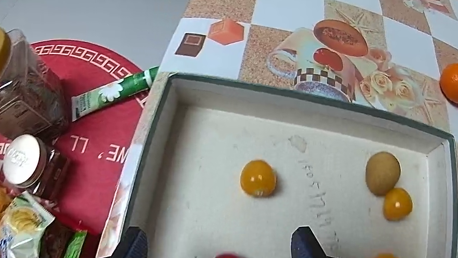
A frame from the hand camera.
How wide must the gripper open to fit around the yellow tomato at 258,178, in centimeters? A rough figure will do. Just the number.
2

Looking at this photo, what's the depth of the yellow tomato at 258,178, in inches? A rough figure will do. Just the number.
7

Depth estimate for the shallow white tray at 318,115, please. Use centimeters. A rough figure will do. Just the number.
18

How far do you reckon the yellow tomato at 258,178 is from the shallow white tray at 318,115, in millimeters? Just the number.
61

